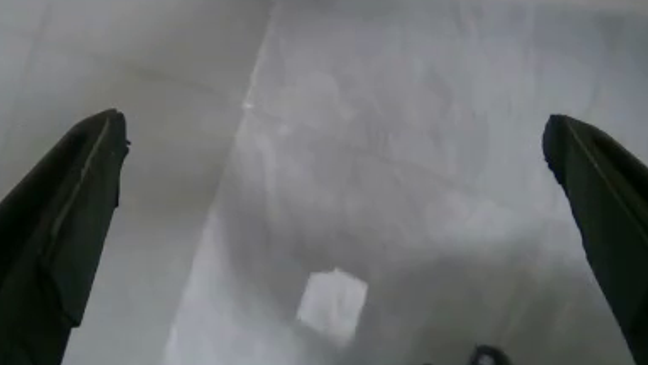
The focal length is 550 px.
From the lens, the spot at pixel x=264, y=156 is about 101.2 cm away.
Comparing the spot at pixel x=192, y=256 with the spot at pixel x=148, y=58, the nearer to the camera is the spot at pixel x=148, y=58.
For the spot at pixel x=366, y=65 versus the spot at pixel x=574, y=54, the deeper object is the spot at pixel x=366, y=65.
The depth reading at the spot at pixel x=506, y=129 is 73.6 cm.
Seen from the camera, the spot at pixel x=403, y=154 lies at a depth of 82.8 cm.
